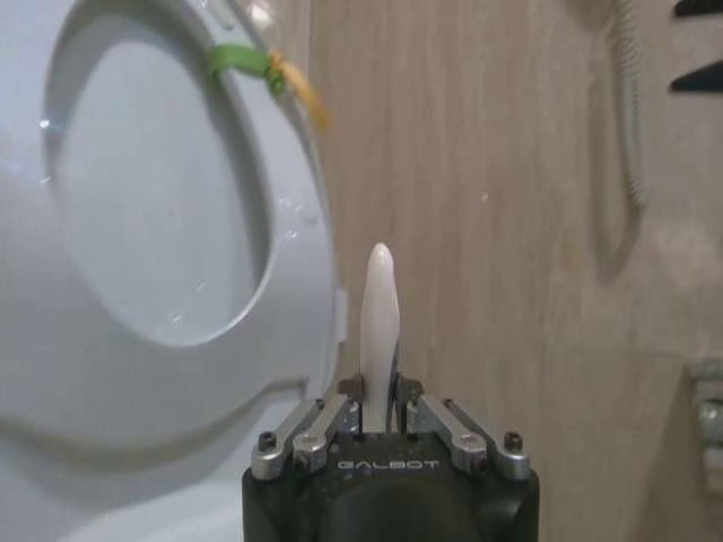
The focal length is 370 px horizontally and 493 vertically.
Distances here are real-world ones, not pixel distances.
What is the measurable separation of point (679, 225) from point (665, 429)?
0.213 meters

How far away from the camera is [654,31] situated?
0.525m

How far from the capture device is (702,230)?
0.484 metres

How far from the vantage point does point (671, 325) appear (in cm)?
49.9

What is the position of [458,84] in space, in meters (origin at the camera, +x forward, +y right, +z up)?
(0.713, 0.183, 0.282)

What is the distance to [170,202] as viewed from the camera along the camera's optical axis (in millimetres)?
383

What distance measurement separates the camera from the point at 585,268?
22.21 inches

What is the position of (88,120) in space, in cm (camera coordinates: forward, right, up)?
(33.9, -25.9, 10.9)

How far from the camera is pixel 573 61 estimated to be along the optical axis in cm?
58.9

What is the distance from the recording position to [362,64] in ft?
2.856

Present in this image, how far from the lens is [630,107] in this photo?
0.529m

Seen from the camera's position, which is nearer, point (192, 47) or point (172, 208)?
point (172, 208)

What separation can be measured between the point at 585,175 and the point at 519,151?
111mm

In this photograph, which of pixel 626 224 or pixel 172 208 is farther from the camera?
pixel 626 224

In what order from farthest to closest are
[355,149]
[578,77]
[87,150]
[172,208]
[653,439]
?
[355,149] → [578,77] → [653,439] → [172,208] → [87,150]

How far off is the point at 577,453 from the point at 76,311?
63.9 cm

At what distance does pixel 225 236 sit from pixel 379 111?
0.518 m

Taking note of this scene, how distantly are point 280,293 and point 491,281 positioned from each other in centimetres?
40.9

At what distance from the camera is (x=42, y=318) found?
0.778ft

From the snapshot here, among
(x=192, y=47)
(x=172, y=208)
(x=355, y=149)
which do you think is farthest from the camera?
(x=355, y=149)

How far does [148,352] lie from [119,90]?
0.221 meters

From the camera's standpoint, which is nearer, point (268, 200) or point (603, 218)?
point (268, 200)

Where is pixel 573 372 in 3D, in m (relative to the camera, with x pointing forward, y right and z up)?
(0.566, 0.326, -0.114)
